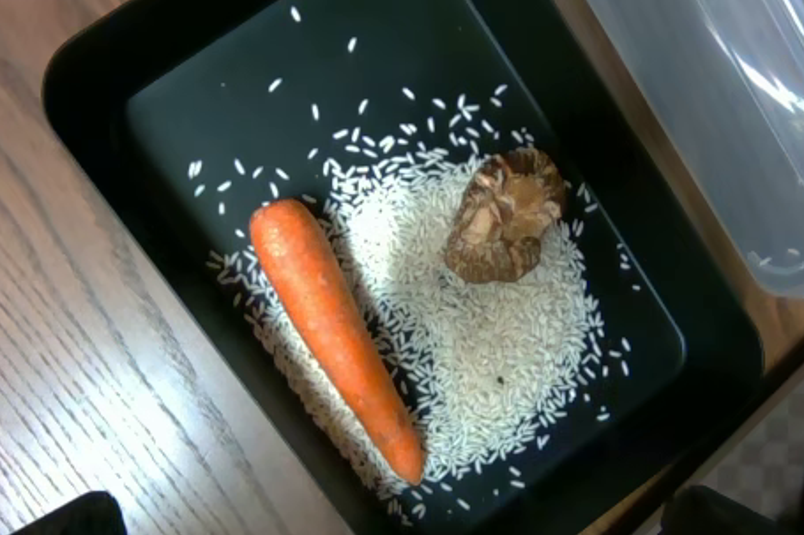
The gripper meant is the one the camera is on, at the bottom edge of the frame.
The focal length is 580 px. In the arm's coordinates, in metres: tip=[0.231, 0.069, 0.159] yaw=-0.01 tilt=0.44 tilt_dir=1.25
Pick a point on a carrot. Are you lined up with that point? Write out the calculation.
Carrot: pixel (292, 244)
Going straight down, the gripper lands at: (344, 383)
Offset right in the image ≈ -0.022 m
Offset up in the image ≈ 0.057 m
Image right, in the arm's axes = (cos(yaw), sin(yaw)) = (cos(-0.01), sin(-0.01)) = (1.000, -0.010)
Image up, in the arm's axes = (-sin(yaw), cos(yaw)) = (0.010, 1.000)
Move = offset right · image right + offset up · image up = -0.022 · (1.000, -0.010) + 0.057 · (0.010, 1.000) = (-0.021, 0.057) m
Goal = tip + move = (0.231, 0.069) + (-0.021, 0.057) = (0.210, 0.126) m
Distance to move = √((-0.021)² + 0.057²) = 0.061 m
Lined up (within 0.02 m)? 0.061 ≥ 0.02, so no
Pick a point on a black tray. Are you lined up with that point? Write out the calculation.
Black tray: pixel (158, 101)
Going straight down, the gripper lands at: (344, 383)
Offset right in the image ≈ -0.080 m
Offset up in the image ≈ 0.119 m
Image right, in the arm's axes = (cos(yaw), sin(yaw)) = (cos(-0.01), sin(-0.01)) = (1.000, -0.010)
Image up, in the arm's axes = (-sin(yaw), cos(yaw)) = (0.010, 1.000)
Move = offset right · image right + offset up · image up = -0.080 · (1.000, -0.010) + 0.119 · (0.010, 1.000) = (-0.079, 0.120) m
Goal = tip + move = (0.231, 0.069) + (-0.079, 0.120) = (0.152, 0.189) m
Distance to move = √((-0.079)² + 0.120²) = 0.144 m
Lined up (within 0.02 m)? 0.144 ≥ 0.02, so no
